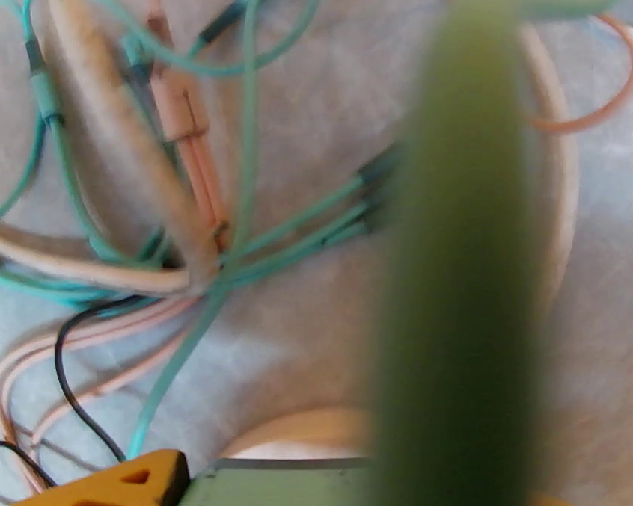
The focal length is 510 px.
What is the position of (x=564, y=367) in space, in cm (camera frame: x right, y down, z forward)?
(8.4, 4.0, 15.1)

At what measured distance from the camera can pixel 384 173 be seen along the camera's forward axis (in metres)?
0.155

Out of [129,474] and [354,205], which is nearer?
[129,474]

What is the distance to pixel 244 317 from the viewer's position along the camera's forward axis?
16.3cm

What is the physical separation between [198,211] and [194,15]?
80mm

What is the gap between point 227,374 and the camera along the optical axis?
162 millimetres

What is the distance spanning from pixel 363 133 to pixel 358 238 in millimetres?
35

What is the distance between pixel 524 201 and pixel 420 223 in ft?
0.122

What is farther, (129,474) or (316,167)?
(316,167)

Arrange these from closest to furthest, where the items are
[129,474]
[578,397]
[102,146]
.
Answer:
[129,474], [578,397], [102,146]

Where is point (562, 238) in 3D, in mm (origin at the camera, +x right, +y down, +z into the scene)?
(83, -4, 154)

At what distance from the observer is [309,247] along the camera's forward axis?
15.6cm

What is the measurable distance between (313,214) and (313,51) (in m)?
0.059

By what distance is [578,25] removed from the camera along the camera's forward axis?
157 millimetres

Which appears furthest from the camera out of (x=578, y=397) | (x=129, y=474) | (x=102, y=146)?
(x=102, y=146)

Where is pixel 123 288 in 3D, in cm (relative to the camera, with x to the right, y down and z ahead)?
(-6.3, 1.2, 15.7)

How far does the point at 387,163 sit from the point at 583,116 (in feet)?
0.254

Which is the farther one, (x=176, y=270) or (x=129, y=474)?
(x=176, y=270)

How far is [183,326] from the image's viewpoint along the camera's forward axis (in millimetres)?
163

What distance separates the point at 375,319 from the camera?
15.8cm

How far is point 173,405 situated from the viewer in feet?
0.535

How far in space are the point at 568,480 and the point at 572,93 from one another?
0.452ft

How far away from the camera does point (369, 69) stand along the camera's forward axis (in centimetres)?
16.4
